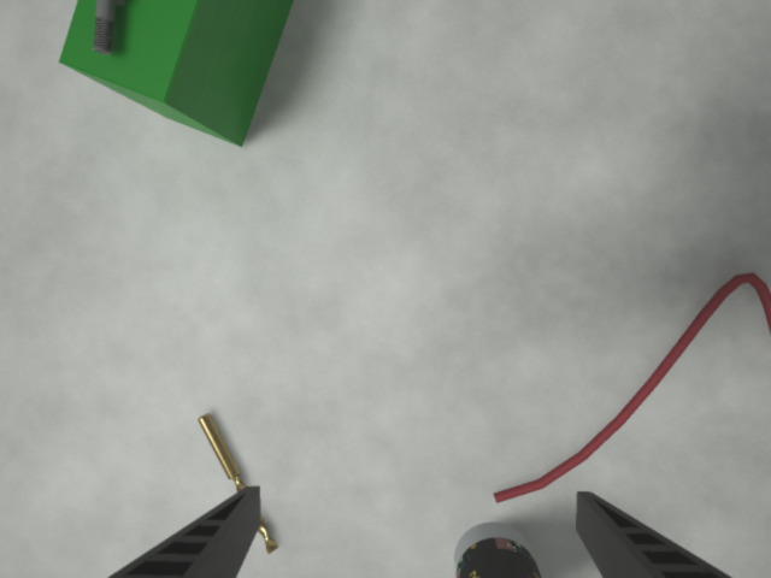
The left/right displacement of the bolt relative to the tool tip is 0.110 meters left.
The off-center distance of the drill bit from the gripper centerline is 0.098 meters left.
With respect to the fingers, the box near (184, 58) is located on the left.
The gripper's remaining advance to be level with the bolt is 0.055 meters.
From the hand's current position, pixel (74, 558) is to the left.
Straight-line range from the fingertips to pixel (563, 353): 0.164 meters.
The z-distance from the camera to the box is 0.188 meters.
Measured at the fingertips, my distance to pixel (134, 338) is 0.215 meters.
